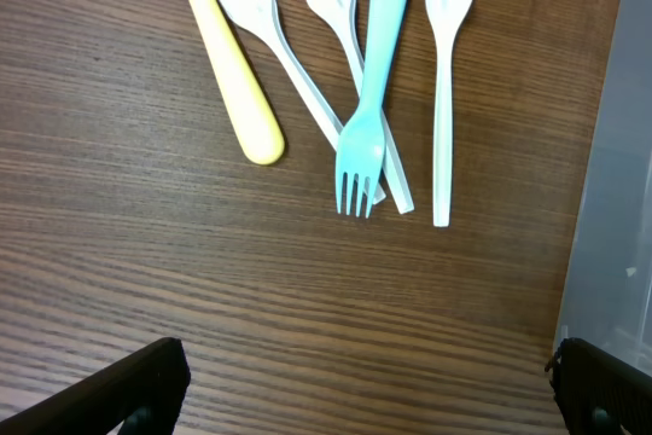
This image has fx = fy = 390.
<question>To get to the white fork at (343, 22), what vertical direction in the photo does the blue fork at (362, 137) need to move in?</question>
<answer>up</answer>
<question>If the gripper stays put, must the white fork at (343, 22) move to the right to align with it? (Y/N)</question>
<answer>Y</answer>
